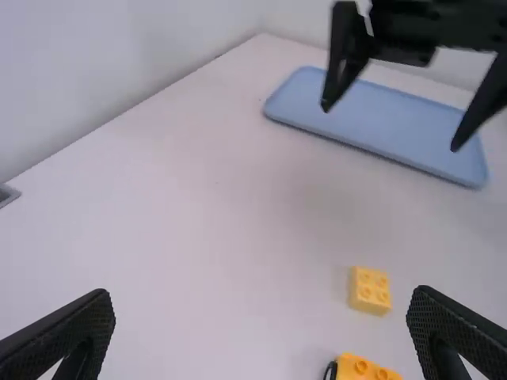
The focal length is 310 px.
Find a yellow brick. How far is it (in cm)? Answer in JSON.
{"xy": [368, 286], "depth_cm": 29.3}
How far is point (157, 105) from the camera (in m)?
0.52
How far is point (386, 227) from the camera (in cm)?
38.2
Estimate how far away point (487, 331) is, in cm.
6.5
